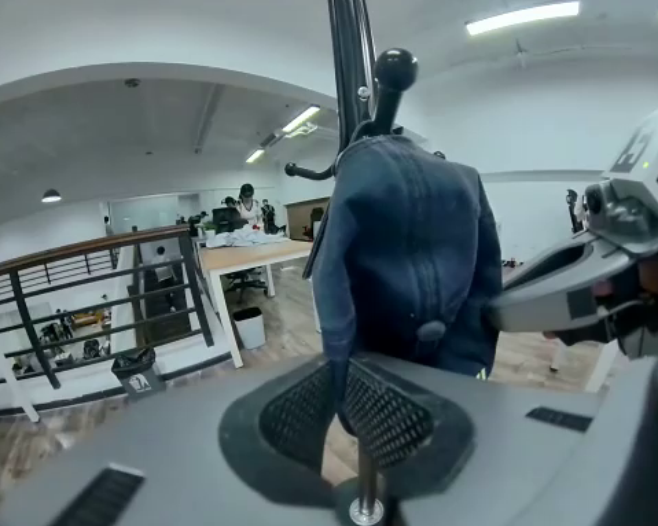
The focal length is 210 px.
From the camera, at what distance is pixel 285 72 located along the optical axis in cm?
132.1

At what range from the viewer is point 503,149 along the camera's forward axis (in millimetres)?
2194

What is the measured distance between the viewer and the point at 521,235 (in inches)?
94.09

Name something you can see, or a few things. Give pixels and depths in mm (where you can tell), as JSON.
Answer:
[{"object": "blue jacket", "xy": [411, 247]}, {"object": "ball-tipped hook", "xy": [393, 70], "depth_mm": 79}]

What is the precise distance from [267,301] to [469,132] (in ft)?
12.559

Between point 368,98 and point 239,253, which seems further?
point 239,253

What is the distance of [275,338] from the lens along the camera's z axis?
1.717m

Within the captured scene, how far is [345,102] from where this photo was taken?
178mm

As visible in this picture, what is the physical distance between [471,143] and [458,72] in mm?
1230

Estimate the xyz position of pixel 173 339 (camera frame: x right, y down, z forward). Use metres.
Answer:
(-1.145, 0.585, 1.300)

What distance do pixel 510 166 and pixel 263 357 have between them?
3832 millimetres

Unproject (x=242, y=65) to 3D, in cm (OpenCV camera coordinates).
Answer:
(-67.9, -149.1, 111.5)

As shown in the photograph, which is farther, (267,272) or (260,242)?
(267,272)

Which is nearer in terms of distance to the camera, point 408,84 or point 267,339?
point 408,84

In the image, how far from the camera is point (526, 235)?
2.331m

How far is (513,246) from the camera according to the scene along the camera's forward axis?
2.520 m

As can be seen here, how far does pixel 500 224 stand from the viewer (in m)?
2.519

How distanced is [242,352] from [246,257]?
771 millimetres
